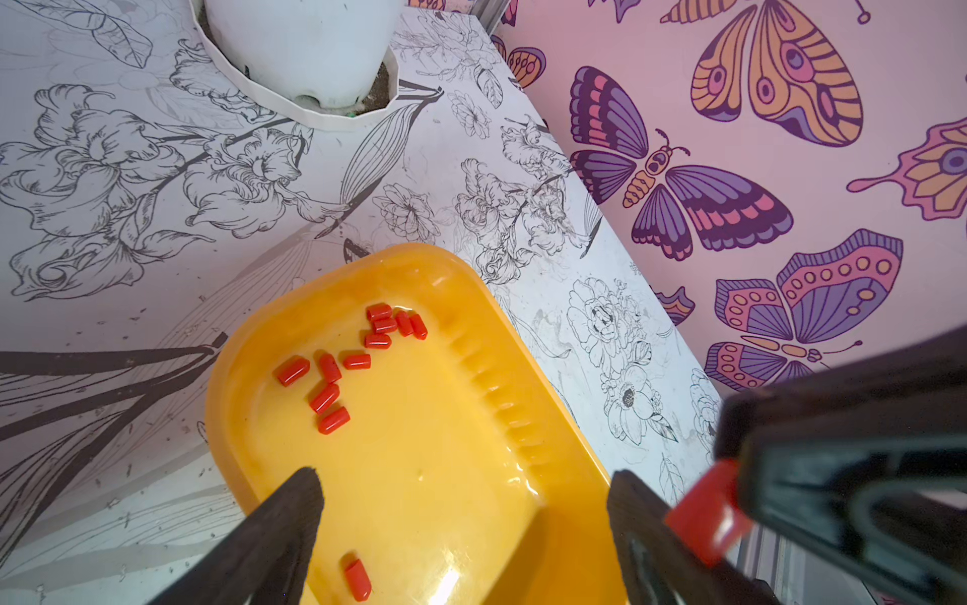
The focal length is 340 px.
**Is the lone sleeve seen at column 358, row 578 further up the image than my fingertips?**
no

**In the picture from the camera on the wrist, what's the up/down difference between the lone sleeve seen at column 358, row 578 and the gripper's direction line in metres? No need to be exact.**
down by 0.13 metres

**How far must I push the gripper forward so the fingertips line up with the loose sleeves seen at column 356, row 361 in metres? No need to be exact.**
around 0.12 metres

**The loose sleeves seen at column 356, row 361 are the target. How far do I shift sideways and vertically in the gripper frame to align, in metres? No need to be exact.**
left by 0.07 metres / down by 0.05 metres

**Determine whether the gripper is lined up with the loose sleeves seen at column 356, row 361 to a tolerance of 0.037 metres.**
no

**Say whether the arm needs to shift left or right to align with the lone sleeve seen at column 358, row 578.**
left

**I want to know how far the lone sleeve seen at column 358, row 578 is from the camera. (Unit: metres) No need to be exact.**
around 0.19 metres

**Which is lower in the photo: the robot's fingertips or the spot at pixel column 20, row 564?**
the spot at pixel column 20, row 564

